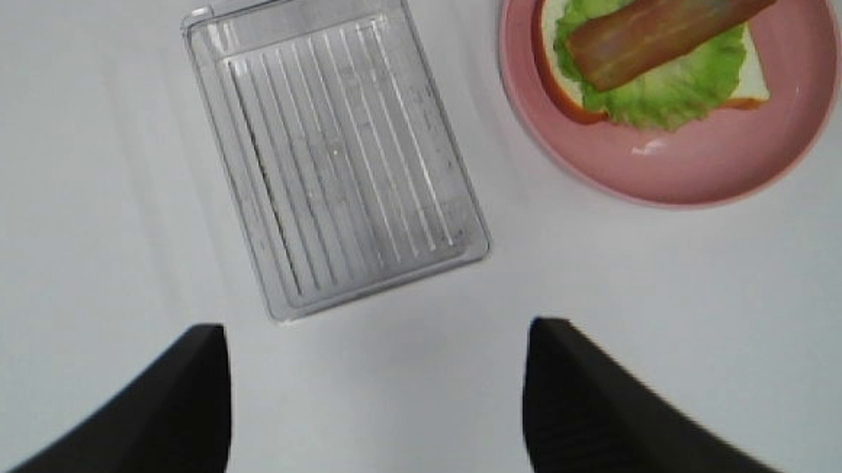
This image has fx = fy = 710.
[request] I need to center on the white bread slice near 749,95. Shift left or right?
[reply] right
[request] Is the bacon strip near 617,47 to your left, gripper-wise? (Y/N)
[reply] N
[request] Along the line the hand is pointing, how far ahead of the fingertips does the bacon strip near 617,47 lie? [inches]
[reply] 13.3 inches
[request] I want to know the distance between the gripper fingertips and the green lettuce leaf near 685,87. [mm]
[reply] 383 millimeters
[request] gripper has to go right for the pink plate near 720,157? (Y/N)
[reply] Y
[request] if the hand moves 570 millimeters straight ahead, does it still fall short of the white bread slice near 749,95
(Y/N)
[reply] N
